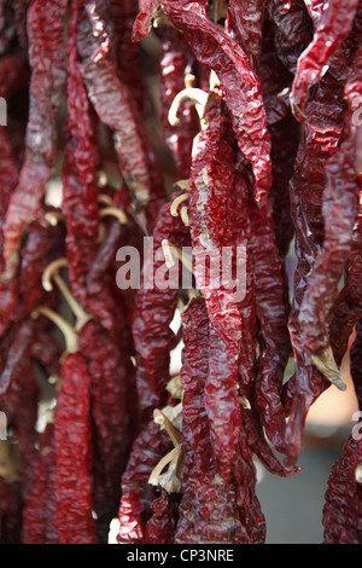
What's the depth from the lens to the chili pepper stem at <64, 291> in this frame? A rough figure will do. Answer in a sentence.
The distance between the camera and the chili pepper stem at <64, 291> comes out to 43 cm.
